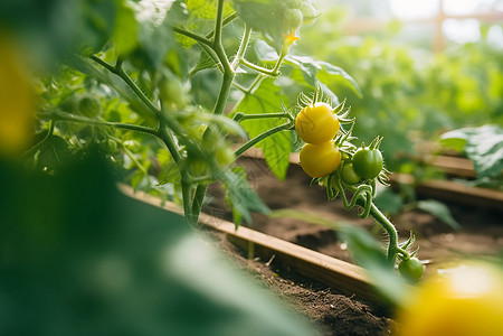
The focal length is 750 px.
**From the camera, how far is the yellow tomato at (316, 123) in cm?**
Roughly 61.2 centimeters from the viewpoint.

**For a two-finger grasp, how wide is the yellow tomato at (316, 123) in cm?**
3.2 centimeters wide.

**Is the green tomato at (368, 162) more than 1 centimeter wide, edge to edge? Write 1 for yes and 0 for no.**
1

**Please determine how far apart the green stem at (96, 122) and the green tomato at (368, 162) are. Use cm.**
I'd say 22.1 centimeters.

